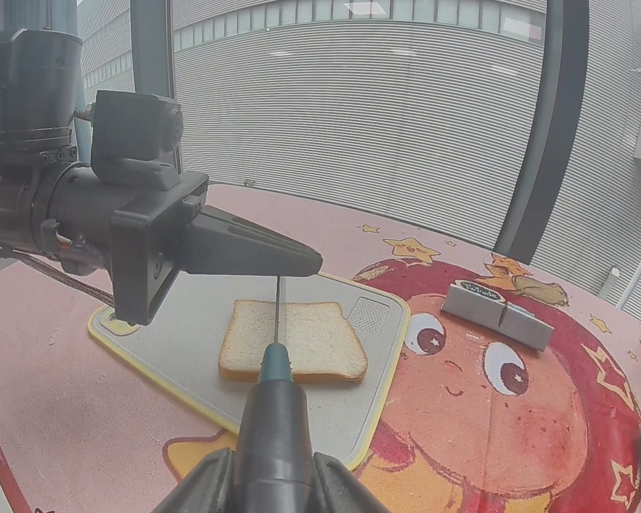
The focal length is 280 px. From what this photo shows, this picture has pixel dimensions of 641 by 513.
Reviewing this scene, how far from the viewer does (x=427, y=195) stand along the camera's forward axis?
35.46 inches

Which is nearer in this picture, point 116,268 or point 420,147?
point 116,268

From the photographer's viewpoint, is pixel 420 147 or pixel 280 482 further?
pixel 420 147

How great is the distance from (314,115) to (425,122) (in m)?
0.371

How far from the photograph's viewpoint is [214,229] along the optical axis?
13.4cm

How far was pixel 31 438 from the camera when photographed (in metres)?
0.095

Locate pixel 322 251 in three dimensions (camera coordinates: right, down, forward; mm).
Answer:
(2, -6, 369)

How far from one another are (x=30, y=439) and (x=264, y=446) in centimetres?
18.6

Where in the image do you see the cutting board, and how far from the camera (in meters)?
(167, 351), 0.183 meters

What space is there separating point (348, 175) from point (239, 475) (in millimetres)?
1006

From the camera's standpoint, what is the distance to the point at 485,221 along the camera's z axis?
839 millimetres

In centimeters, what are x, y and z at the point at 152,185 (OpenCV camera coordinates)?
(-7.7, -3.6, 11.8)

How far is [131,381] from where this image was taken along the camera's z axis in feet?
0.511

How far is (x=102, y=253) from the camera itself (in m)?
0.108

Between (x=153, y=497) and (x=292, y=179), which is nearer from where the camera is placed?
(x=153, y=497)

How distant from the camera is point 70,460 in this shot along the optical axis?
94mm

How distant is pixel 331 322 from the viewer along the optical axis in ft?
0.725

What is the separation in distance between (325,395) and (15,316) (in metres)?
0.335
